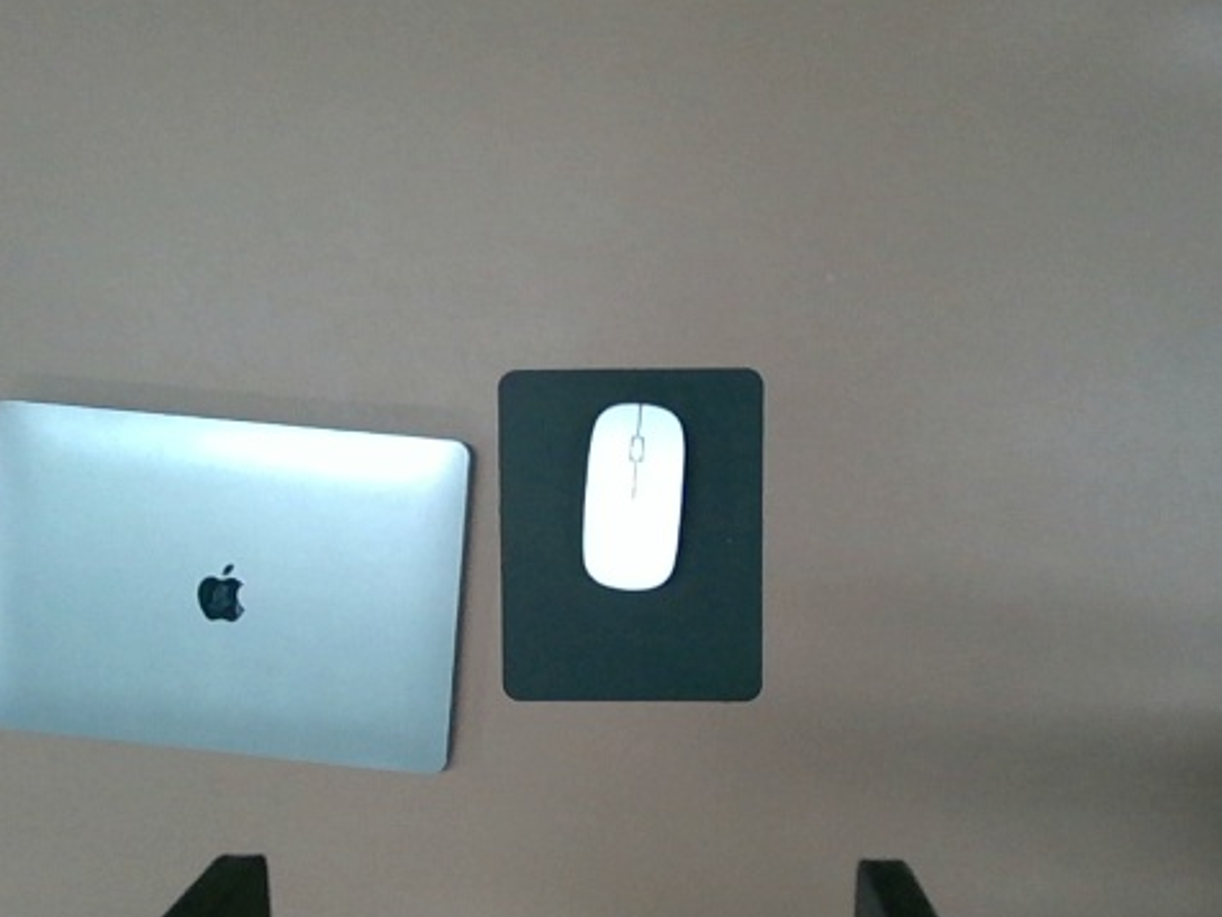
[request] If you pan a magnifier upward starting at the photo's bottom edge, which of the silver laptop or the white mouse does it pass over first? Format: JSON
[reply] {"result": "the silver laptop"}
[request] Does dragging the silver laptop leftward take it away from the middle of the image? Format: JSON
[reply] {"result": "yes"}
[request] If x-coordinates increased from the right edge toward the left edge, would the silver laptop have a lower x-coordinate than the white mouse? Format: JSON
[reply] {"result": "no"}
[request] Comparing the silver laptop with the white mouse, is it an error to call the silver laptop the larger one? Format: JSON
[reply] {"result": "no"}
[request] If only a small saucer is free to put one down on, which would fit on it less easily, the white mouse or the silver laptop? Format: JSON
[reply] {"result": "the silver laptop"}
